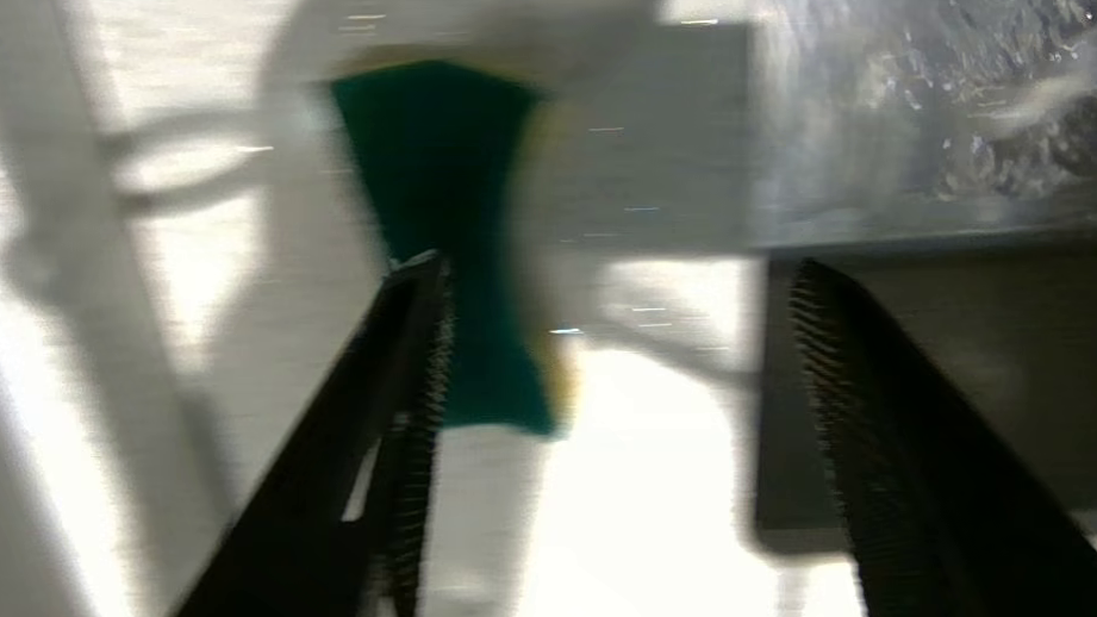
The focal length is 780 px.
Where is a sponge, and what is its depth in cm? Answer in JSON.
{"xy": [438, 116], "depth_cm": 16.8}
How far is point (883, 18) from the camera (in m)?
0.175
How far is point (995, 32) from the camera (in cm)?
17.7
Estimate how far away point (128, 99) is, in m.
0.165
